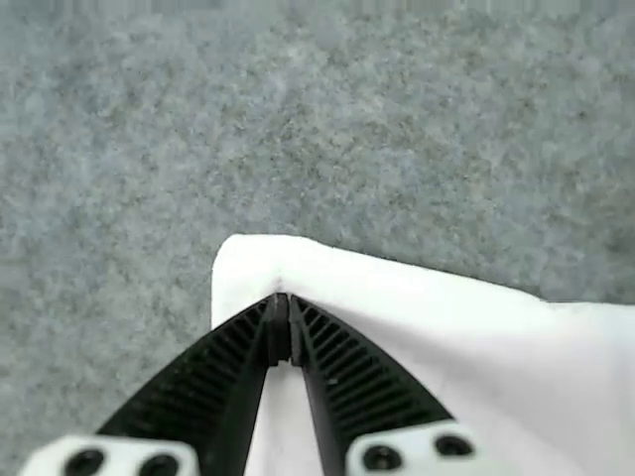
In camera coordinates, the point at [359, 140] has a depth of 129 millimetres.
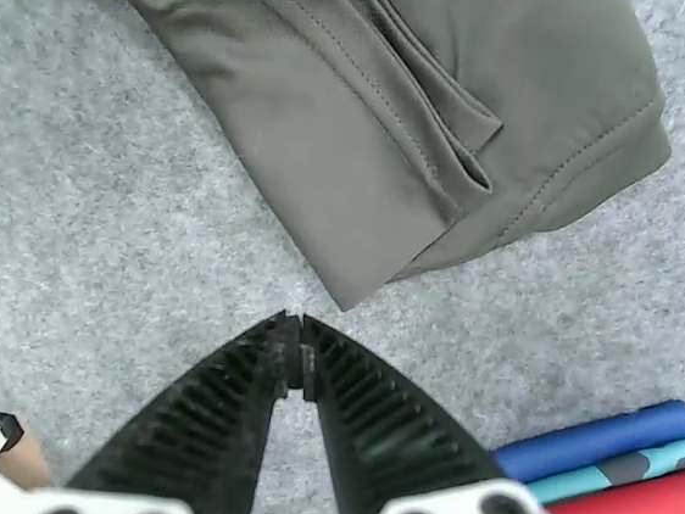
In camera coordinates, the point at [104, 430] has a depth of 257 millimetres.
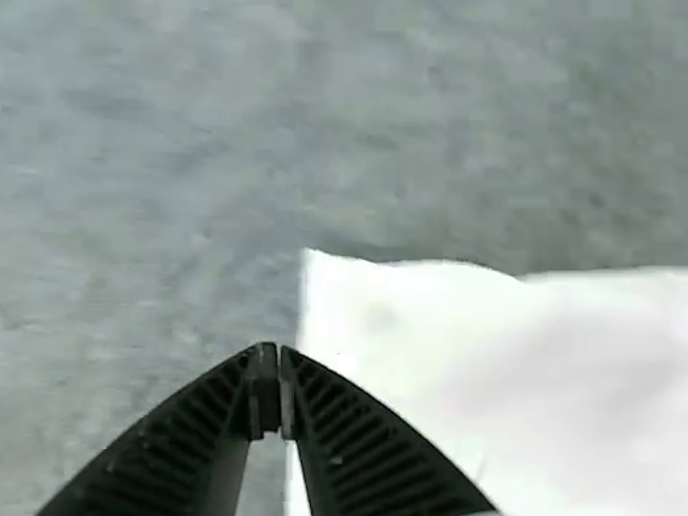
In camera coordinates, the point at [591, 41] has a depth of 189 millimetres.
